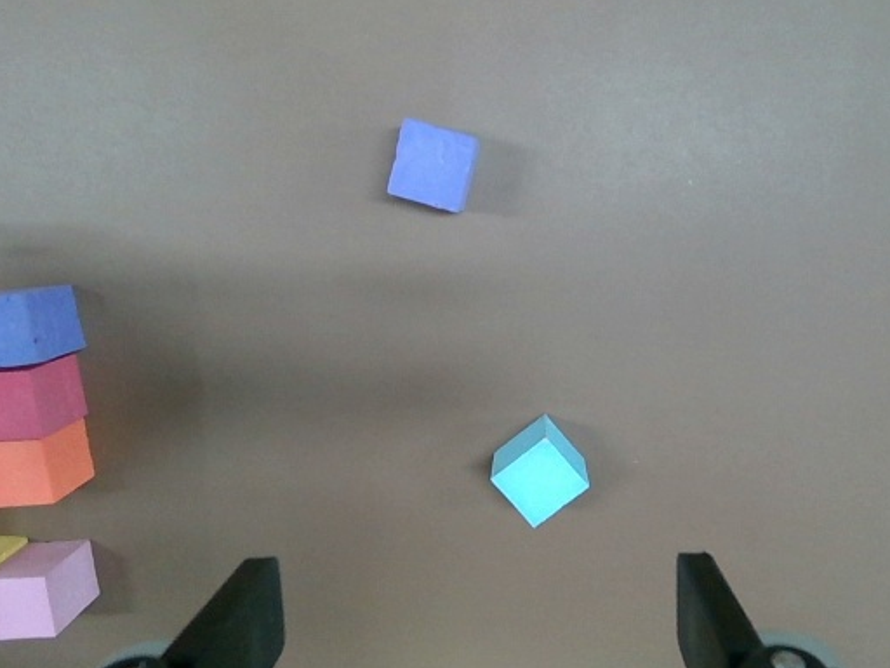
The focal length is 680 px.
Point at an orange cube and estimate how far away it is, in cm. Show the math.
Pixel: (18, 474)
Endpoints: (27, 441), (39, 502)
Apparent span = sqrt((39 - 27)^2 + (502 - 441)^2) = 62 px
Actual span ≈ 5.5 cm
Distance = focal length * actual span / apparent span = 680 * 5.5 / 62 = 60.3 cm
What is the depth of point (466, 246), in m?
0.588
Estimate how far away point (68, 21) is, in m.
0.557
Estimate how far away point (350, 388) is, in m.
0.614
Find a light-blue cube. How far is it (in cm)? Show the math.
Pixel: (539, 470)
Endpoints: (514, 439), (565, 505)
Apparent span = sqrt((565 - 514)^2 + (505 - 439)^2) = 83 px
Actual span ≈ 7.2 cm
Distance = focal length * actual span / apparent span = 680 * 7.2 / 83 = 59.0 cm
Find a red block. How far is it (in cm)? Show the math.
Pixel: (21, 404)
Endpoints: (19, 369), (31, 439)
Apparent span = sqrt((31 - 19)^2 + (439 - 369)^2) = 71 px
Actual span ≈ 6.0 cm
Distance = focal length * actual span / apparent span = 680 * 6.0 / 71 = 57.5 cm
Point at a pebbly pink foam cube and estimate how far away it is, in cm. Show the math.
Pixel: (32, 595)
Endpoints: (35, 543), (41, 637)
Apparent span = sqrt((41 - 35)^2 + (637 - 543)^2) = 94 px
Actual span ≈ 8.5 cm
Distance = focal length * actual span / apparent span = 680 * 8.5 / 94 = 61.5 cm
